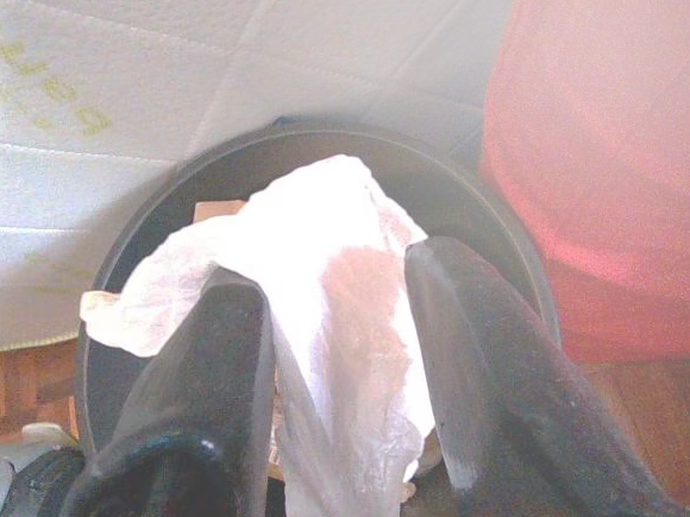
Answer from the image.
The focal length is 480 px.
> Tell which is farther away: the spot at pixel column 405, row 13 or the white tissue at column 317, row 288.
the spot at pixel column 405, row 13
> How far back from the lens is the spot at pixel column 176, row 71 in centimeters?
around 24.4 cm
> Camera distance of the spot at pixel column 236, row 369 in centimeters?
around 6.4 cm
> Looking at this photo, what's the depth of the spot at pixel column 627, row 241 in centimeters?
around 21.7 cm
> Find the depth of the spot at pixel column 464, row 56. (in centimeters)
around 30.2 cm
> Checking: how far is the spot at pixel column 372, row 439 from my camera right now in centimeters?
around 10.2 cm
